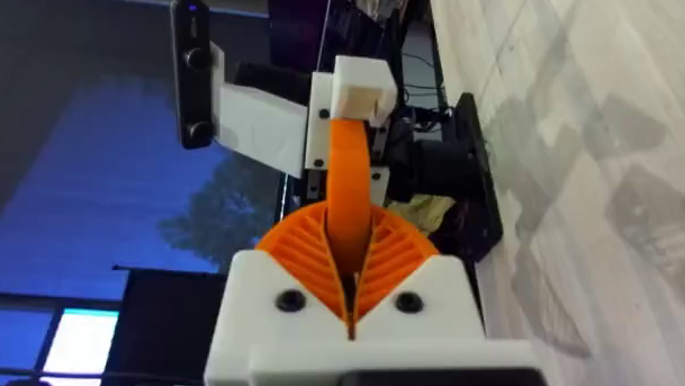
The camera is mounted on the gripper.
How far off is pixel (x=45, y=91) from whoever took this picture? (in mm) Approximately 2812 mm.
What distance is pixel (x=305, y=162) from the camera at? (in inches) Approximately 12.1 in.
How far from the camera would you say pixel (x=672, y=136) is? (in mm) Approximately 221 mm.
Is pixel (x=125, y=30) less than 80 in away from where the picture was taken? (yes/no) No.
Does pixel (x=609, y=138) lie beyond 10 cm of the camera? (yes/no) Yes.
